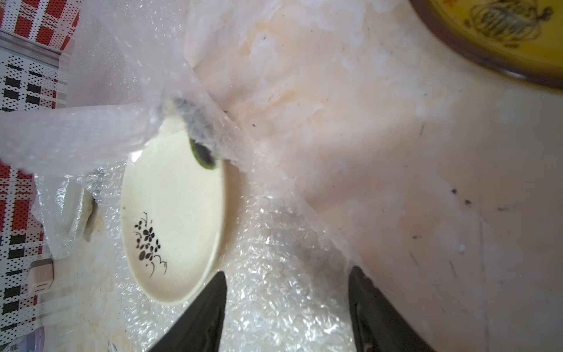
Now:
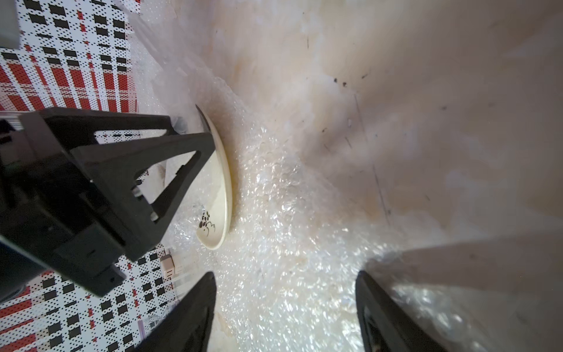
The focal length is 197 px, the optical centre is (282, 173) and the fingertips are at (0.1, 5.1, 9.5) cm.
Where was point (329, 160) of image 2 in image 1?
[413, 275]
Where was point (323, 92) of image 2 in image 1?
[430, 195]
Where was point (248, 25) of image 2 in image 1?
[325, 60]
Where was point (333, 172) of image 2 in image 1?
[414, 291]
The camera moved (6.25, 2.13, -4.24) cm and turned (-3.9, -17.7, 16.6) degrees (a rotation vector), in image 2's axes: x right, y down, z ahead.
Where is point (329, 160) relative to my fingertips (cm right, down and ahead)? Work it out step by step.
Same point in image 1: (413, 275)
Lens distortion: small
Corrected for the turn = (413, 275) rotated by (3.9, 17.7, -16.6) degrees = (555, 226)
Shift in x = 555 − 329 = 226 px
Pixels from centre = 555 − 282 = 273 px
Depth = (focal length × move right − pixels from centre × move ahead) / shift = (197 × 6.25 − 273 × (-4.24)) / 226 = (1231.25 − (-1157.52)) / 226 = 2388.77 / 226 = 10.6 cm
Right of the camera = (x − centre x) × depth / focal length = (329 − 282) × 10.6 / 197 = 2.5 cm
Down from the camera = (y − centre y) × depth / focal length = (160 − 173) × 10.6 / 197 = -0.7 cm
Offset = (right, down, depth) − fingertips = (2.5, -0.7, 10.6) − (0.1, 5.1, 9.5) = (2.4, -5.8, 1.1) cm
If I closed now, would that point be between the fingertips? no
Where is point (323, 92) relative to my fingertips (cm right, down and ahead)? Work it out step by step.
Same point in image 1: (430, 195)
Lens distortion: small
Corrected for the turn = (430, 195) rotated by (3.9, 17.7, -16.6) degrees = (557, 117)
Shift in x = 557 − 323 = 234 px
Pixels from centre = 557 − 282 = 275 px
Depth = (focal length × move right − pixels from centre × move ahead) / shift = (197 × 6.25 − 275 × (-4.24)) / 234 = (1231.25 − (-1166)) / 234 = 2397.25 / 234 = 10.2 cm
Right of the camera ≈ 2.2 cm
Down from the camera ≈ -3.9 cm
Offset = (right, down, depth) − fingertips = (2.2, -3.9, 10.2) − (0.1, 5.1, 9.5) = (2.1, -9.0, 0.7) cm
If I closed now, would that point be between the fingertips? no
